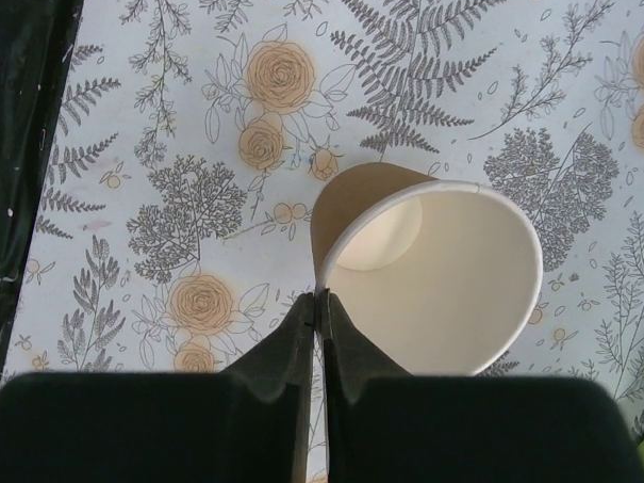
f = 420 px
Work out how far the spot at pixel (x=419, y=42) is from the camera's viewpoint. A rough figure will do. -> Around 25 centimeters.
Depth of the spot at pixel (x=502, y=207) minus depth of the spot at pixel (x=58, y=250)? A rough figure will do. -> Around -11 centimeters.
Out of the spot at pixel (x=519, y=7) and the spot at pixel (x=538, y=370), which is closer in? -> The spot at pixel (x=519, y=7).
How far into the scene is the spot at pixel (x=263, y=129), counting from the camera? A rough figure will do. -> Around 25 centimeters.
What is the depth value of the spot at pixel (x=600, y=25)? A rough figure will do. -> Around 25 centimeters.
